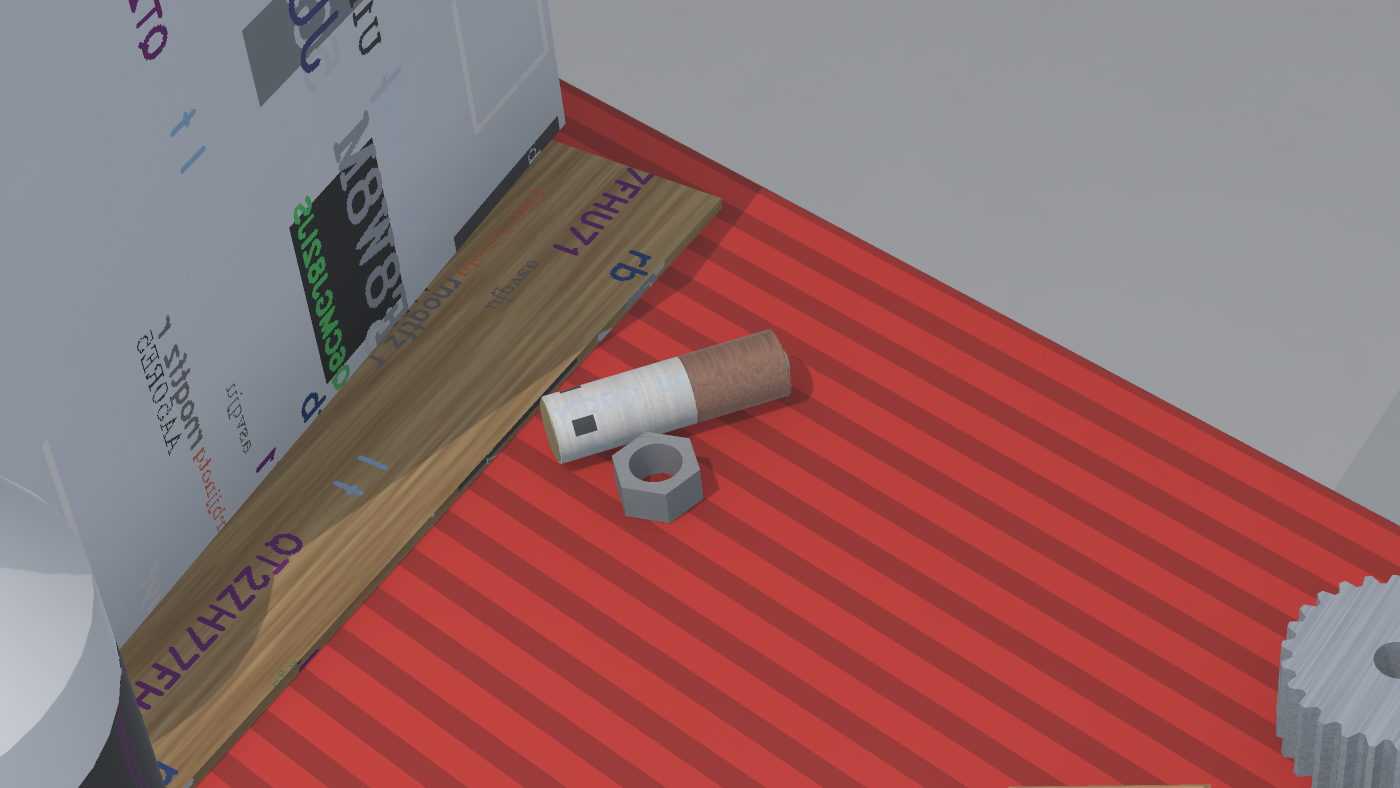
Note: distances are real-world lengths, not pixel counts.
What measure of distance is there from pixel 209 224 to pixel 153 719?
0.094 m

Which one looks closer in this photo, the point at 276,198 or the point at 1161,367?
the point at 276,198

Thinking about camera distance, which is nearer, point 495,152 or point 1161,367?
point 495,152

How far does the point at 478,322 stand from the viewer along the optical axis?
627mm

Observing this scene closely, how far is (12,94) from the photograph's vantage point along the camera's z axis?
49.0cm

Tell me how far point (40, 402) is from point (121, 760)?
11.8cm

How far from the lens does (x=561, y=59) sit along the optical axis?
6.397 ft

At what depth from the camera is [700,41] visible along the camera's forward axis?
1951 mm

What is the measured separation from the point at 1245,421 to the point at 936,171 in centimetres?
28.7

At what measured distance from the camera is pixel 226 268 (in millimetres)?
563

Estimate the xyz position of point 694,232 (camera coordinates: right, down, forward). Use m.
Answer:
(-0.001, -0.036, 0.644)

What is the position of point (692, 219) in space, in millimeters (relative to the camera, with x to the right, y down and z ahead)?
(-2, -38, 645)

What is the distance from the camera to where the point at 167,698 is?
55.7 cm

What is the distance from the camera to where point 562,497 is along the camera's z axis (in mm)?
590

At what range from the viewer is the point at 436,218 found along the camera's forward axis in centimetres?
63.0

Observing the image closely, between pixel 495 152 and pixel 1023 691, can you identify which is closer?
pixel 1023 691

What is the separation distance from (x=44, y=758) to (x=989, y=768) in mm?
195

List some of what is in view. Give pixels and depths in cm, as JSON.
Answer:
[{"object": "battery", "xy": [665, 395], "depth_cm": 59.1}]
